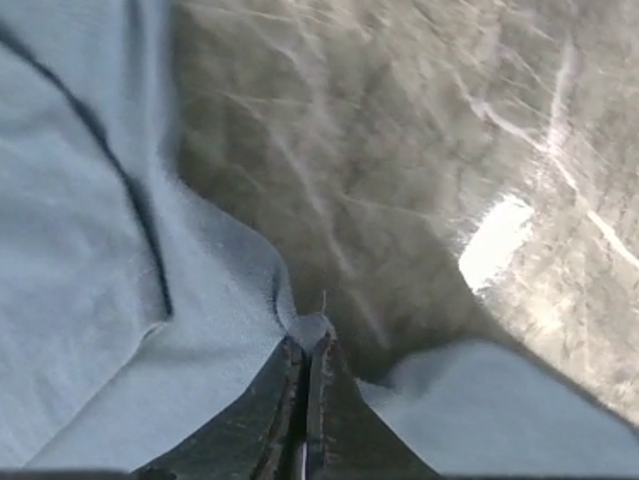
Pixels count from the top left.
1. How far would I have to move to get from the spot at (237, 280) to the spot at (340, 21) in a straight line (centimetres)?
8.2 cm
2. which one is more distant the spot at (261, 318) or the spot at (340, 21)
the spot at (261, 318)
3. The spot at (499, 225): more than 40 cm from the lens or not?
no
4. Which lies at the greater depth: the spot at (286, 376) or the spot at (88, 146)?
the spot at (88, 146)
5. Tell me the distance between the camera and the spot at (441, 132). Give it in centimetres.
19.0 cm
